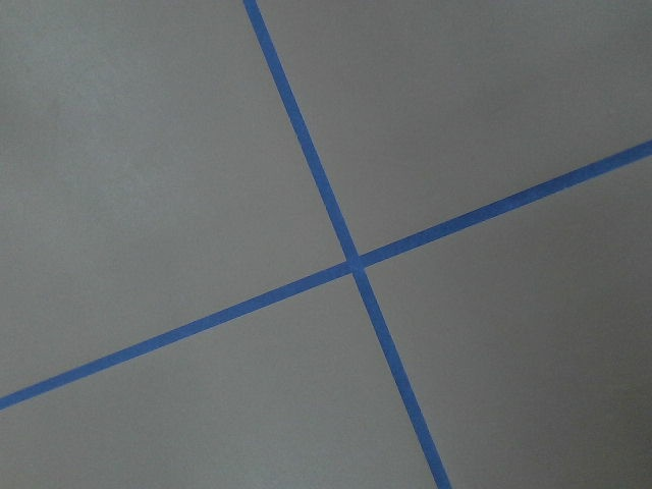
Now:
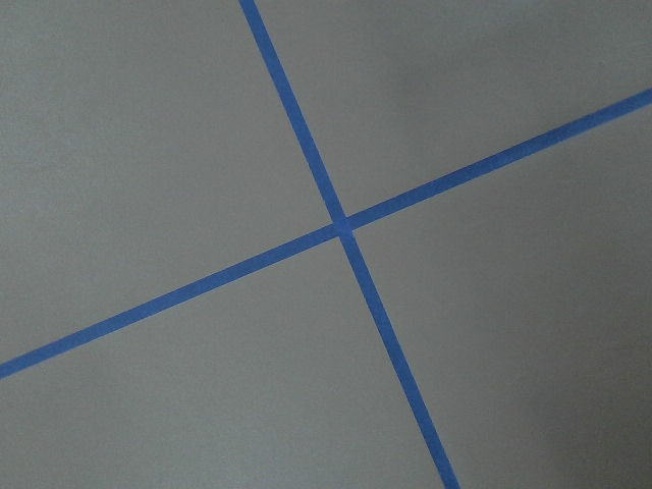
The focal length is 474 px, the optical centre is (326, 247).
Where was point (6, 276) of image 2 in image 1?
[74, 297]
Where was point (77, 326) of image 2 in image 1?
[129, 342]
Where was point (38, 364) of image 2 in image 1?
[96, 373]
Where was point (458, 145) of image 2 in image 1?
[465, 191]
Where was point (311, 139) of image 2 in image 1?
[329, 184]
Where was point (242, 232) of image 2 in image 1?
[268, 267]
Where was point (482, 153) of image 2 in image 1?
[488, 198]
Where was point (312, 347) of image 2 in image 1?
[326, 373]
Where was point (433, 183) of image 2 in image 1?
[440, 226]
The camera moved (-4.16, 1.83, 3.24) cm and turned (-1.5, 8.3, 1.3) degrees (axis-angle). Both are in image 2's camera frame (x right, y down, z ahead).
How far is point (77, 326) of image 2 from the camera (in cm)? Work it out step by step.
Match in image 1: (129, 342)
Lens distortion: small
With the camera's turn undone = (129, 342) rotated by (1.5, -8.3, -1.3) degrees = (46, 341)
Parallax in x = 46 − 77 = -31 px
Pixels from centre = 46 − 326 = -280 px
Depth = (focal length × move right − pixels from centre × move ahead) ÷ parallax = (474 × (-4.16) − (-280) × 3.24) ÷ (-31) = (-1971.84 − (-907.2)) ÷ (-31) = -1064.64 ÷ (-31) = 34.3 cm
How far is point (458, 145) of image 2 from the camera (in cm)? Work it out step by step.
Match in image 1: (465, 191)
Lens distortion: small
With the camera's turn undone = (465, 191) rotated by (1.5, -8.3, -1.3) degrees = (392, 178)
Parallax in x = 392 − 458 = -66 px
Pixels from centre = 392 − 326 = 66 px
Depth = (focal length × move right − pixels from centre × move ahead) ÷ parallax = (474 × (-4.16) − 66 × 3.24) ÷ (-66) = (-1971.84 − 213.84) ÷ (-66) = -2185.68 ÷ (-66) = 33.1 cm
